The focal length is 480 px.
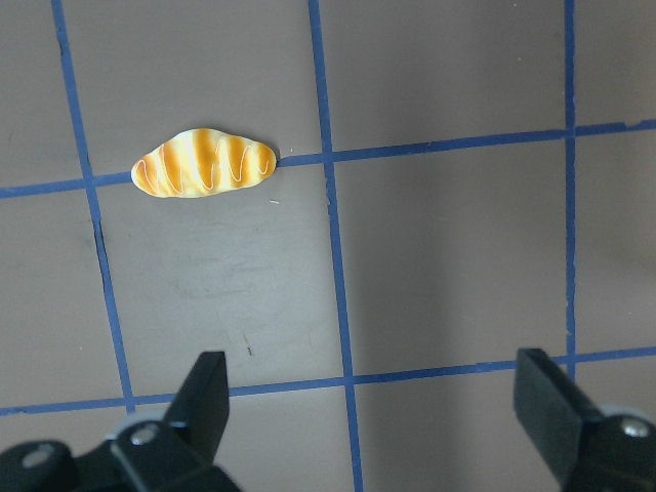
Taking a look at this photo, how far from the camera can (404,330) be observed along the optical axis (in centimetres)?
51.4

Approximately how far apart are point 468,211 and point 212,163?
26.1 cm

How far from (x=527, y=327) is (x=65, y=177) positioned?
1.652ft

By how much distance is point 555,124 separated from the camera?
0.475 metres

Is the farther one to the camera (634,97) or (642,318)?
(642,318)

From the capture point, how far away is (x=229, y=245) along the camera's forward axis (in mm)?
496

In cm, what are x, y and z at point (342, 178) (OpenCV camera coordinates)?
(0.7, -6.6, 48.4)

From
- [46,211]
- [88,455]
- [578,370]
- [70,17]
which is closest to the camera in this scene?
[88,455]

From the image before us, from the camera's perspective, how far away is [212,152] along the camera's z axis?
46.7 cm

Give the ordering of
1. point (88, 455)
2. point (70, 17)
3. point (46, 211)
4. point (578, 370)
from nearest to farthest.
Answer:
1. point (88, 455)
2. point (70, 17)
3. point (46, 211)
4. point (578, 370)

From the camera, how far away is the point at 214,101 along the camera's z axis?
46.9 cm

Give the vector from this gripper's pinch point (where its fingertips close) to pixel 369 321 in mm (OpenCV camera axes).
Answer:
(24, 44, 352)

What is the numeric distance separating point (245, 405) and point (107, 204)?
10.19 inches

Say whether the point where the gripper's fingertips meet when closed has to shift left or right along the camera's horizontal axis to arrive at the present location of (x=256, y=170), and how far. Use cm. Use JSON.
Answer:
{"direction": "left", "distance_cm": 8.9}

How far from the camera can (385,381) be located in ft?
1.721

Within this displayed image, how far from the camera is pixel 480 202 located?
0.489 meters

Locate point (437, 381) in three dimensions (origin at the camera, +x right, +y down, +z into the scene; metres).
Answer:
(0.110, 0.151, 0.525)

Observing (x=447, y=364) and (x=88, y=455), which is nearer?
(x=88, y=455)

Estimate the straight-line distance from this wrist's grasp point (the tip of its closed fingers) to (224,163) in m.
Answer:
0.351

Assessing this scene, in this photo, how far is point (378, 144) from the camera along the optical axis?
1.567ft

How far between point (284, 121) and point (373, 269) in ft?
0.573

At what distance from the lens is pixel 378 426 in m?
0.534

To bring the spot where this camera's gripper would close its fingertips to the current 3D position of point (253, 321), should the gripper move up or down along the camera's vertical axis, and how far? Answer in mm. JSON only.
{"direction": "down", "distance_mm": 43}

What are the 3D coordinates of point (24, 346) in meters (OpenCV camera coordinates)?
(-0.337, 0.111, 0.515)

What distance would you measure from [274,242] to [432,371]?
0.221 metres

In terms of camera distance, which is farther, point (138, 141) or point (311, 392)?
point (311, 392)

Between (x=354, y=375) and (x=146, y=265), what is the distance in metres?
0.250
